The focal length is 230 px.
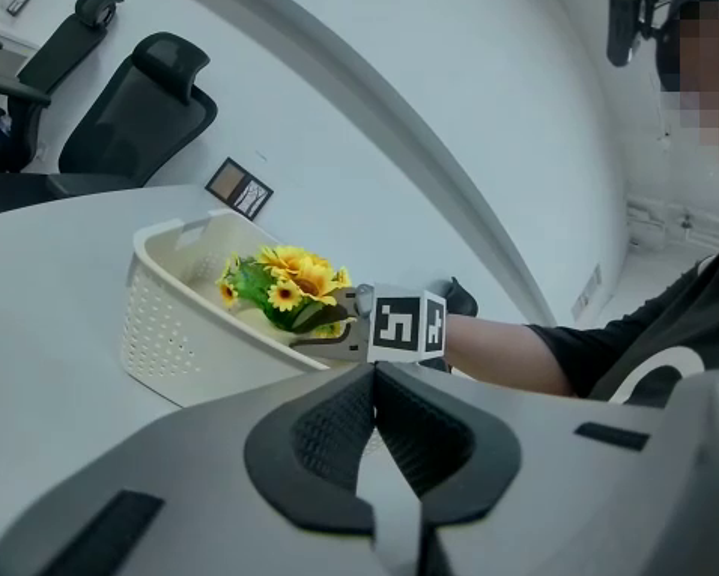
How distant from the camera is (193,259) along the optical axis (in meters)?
0.276

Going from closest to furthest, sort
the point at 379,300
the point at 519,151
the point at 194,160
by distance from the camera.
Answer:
the point at 379,300 → the point at 194,160 → the point at 519,151

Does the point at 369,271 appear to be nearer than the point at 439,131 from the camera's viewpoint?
No

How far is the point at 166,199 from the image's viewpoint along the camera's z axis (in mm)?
475

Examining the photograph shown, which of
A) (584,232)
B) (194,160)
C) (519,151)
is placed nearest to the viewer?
(194,160)

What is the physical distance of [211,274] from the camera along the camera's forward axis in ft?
1.148

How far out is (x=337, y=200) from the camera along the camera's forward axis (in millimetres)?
874

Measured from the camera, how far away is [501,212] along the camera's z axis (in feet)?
3.043

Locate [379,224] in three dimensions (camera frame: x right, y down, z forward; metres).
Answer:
(0.087, -0.275, 0.958)

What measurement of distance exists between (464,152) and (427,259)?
1.726ft

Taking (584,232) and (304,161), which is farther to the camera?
(584,232)

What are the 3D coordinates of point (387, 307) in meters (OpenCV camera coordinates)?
(0.028, 0.020, 0.232)

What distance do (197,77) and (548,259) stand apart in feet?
6.642

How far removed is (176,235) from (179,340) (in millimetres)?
106

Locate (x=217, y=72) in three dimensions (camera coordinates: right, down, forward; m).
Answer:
(-0.549, -0.770, 0.544)

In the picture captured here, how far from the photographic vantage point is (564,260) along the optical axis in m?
1.245

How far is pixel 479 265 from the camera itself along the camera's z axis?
3.910 ft

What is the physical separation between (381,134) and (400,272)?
0.633 meters

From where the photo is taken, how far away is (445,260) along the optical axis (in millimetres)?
1122

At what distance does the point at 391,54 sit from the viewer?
54.4 cm

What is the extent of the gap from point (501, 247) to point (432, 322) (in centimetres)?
122.9

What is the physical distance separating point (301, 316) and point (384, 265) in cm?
78.3

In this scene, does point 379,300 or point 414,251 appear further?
point 414,251
